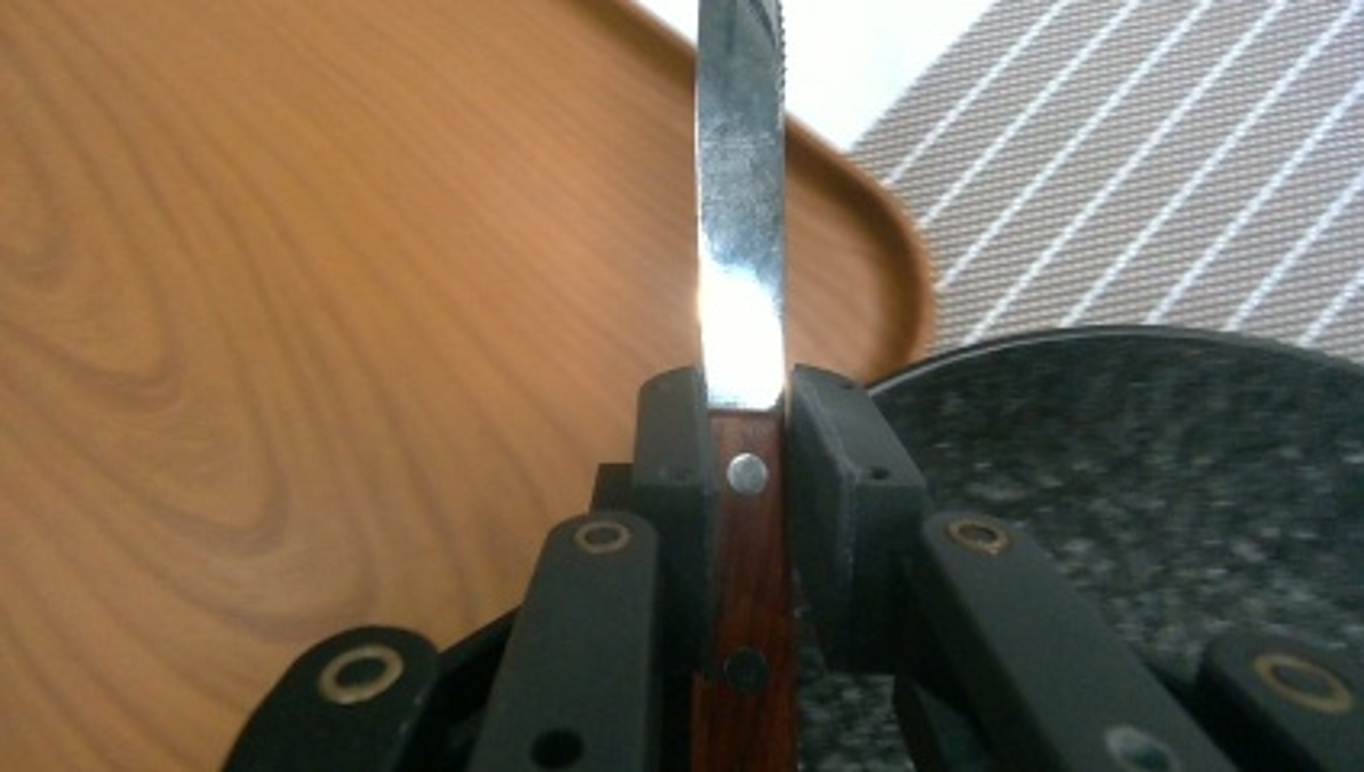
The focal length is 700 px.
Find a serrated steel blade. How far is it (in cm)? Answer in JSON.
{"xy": [741, 194], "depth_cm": 9.8}
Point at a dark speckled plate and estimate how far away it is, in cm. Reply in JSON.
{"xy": [1127, 468], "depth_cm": 12.5}
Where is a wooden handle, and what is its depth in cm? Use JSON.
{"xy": [741, 532], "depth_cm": 8.9}
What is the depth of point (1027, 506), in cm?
12.6
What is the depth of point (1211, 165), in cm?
15.7
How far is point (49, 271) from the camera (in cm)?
17.3
